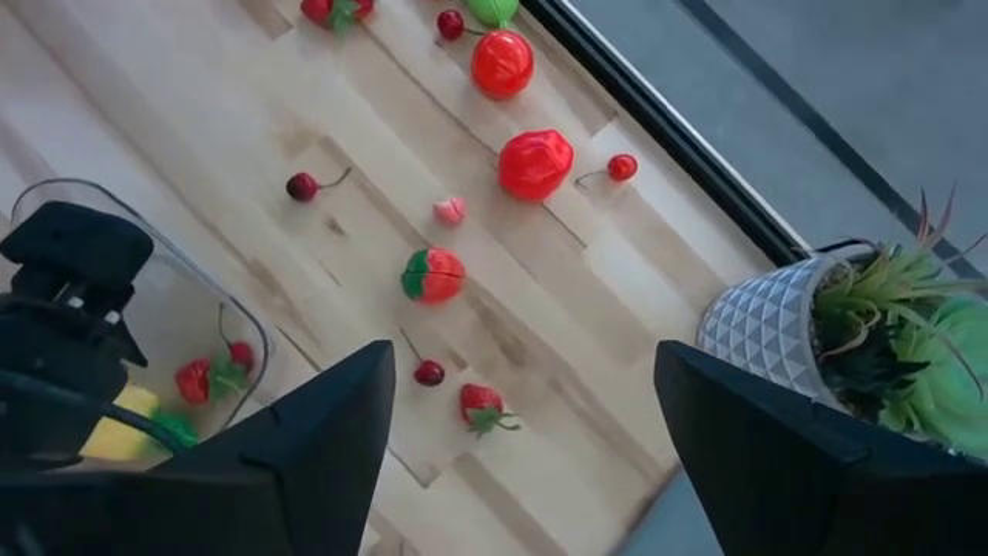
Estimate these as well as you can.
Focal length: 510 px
**If you swept your gaze across the photo from one side edge to the other, which edge, right or left, should you start from to reach the potted plant as late as possible? Answer in JSON.**
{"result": "left"}

**To drag the potted plant toward the middle of the image, which side of it do you hold, left or right? Answer in JSON.**
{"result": "left"}

**To widen the gap between the strawberry near <482, 403> and the small cherry near <303, 186> by moving only the strawberry near <482, 403>, should it be shoved left or right in the image? Answer in JSON.**
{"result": "right"}

**If you widened the canvas to add room next to the strawberry near <482, 403> on the side away from the small cherry near <303, 186>, which edge would you extend, right or left? Answer in JSON.**
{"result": "right"}

